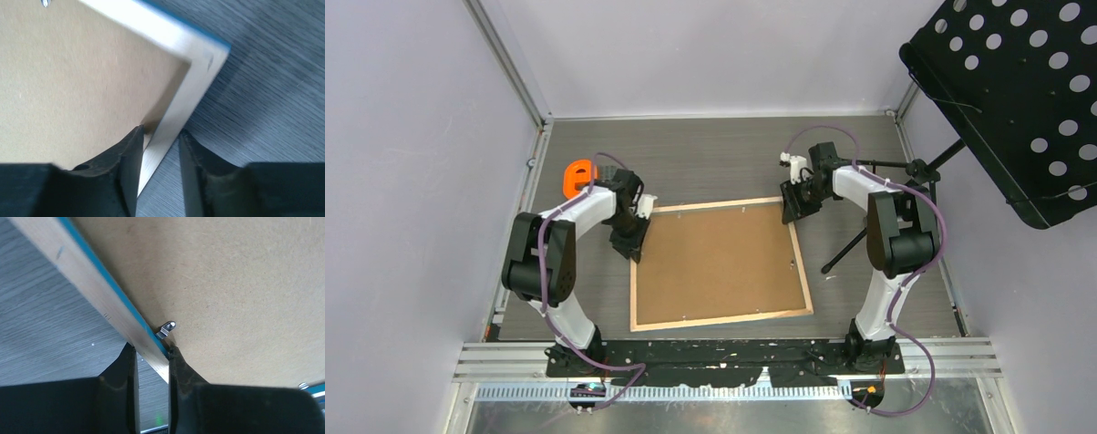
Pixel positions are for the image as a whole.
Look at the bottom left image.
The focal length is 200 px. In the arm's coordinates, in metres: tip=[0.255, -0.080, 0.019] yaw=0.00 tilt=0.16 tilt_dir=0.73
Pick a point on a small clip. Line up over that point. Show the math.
Small clip: at (166, 329)
Where the gripper would land: (154, 340)
Error right in the picture ≈ 0.009 m
Error up in the picture ≈ 0.013 m
Picture right, in the arm's axes = (cos(yaw), sin(yaw)) = (cos(0.00), sin(0.00)) = (1.000, 0.000)
Picture up, in the arm's axes = (-sin(yaw), cos(yaw)) = (0.000, 1.000)
Move = error right * picture right + error up * picture up = 0.009 * (1.000, 0.000) + 0.013 * (0.000, 1.000) = (0.009, 0.013) m
Goal = tip + move = (0.255, -0.080) + (0.009, 0.013) = (0.264, -0.067) m
Distance to move = sqrt(0.009^2 + 0.013^2) = 0.016 m
Lined up before moving (within 0.02 m)? 0.016 < 0.02, so yes
